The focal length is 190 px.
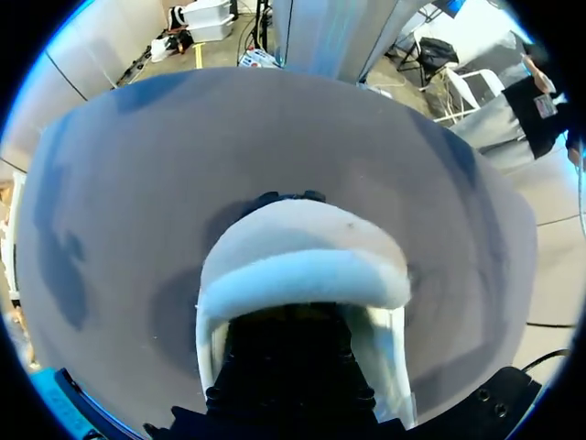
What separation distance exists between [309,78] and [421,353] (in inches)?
13.02

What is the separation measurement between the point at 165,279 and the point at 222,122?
0.148 metres

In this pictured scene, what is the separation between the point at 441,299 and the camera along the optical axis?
150 mm

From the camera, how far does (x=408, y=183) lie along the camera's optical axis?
0.537ft

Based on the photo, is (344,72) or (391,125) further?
(344,72)

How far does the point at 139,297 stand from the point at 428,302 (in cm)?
27.5

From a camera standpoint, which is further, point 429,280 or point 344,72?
point 344,72

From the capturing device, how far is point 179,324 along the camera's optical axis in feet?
0.414

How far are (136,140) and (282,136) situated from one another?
6.35 inches

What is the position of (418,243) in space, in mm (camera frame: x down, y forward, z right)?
(18, 156, 122)

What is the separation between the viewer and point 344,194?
15.5 cm

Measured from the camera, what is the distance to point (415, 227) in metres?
0.158

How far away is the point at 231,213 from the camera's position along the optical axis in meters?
0.144

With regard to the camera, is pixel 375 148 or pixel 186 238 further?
pixel 375 148

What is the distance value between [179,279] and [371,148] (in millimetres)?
205

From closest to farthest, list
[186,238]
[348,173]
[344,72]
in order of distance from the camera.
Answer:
1. [186,238]
2. [348,173]
3. [344,72]

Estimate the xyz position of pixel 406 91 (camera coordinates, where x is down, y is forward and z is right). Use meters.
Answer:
(-1.194, 1.193, 1.036)

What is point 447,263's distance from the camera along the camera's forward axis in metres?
0.156

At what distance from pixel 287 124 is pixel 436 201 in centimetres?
17.3

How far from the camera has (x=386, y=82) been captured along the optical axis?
117.6cm

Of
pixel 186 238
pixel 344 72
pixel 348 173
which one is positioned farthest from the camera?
pixel 344 72

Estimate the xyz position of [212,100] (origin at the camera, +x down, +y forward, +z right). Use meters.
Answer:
(-0.129, 0.159, -0.081)

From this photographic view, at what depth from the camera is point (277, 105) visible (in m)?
0.163
